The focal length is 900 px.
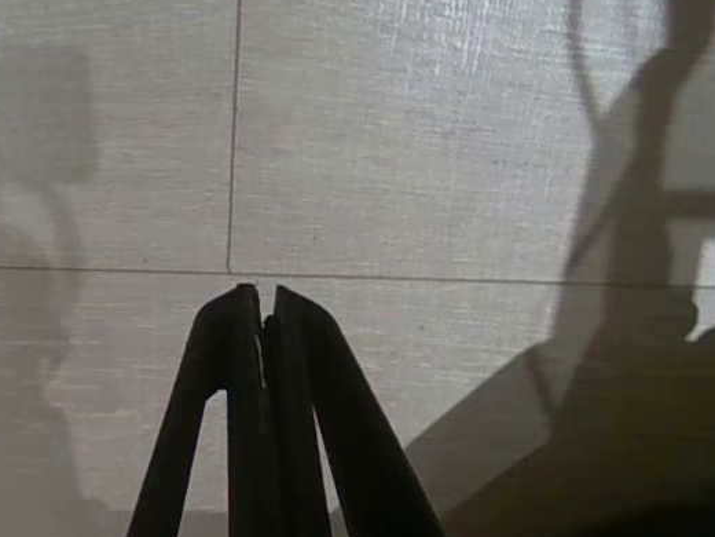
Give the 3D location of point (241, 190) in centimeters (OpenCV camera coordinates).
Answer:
(-5.7, -3.7, 43.6)

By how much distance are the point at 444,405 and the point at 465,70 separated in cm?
17.1

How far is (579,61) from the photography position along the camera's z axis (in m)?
0.442

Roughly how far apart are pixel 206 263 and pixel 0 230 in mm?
103

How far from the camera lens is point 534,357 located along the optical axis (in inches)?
19.26

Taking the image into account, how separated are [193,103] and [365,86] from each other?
0.079 m

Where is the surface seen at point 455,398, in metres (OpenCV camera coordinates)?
(0.050, 0.069, 0.490)

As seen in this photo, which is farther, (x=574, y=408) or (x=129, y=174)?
(x=574, y=408)

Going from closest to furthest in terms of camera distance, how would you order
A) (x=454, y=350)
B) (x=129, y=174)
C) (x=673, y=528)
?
1. (x=129, y=174)
2. (x=454, y=350)
3. (x=673, y=528)

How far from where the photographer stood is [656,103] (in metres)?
0.455

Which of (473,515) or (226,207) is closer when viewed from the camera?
(226,207)

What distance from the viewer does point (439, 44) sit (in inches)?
16.91

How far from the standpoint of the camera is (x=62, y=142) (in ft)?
1.360

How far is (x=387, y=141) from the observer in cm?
44.0

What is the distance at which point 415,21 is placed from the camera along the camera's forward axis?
425 millimetres

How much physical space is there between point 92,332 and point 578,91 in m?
0.259

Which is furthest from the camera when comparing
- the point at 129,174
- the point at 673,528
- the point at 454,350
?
the point at 673,528

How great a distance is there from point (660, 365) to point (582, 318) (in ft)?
0.171

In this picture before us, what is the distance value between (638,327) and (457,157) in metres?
0.134

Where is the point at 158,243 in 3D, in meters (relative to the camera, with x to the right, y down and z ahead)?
(-0.099, -0.013, 0.438)

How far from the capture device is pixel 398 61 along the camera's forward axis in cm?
42.9

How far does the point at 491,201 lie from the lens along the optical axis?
0.458 metres

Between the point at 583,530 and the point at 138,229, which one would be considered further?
the point at 583,530
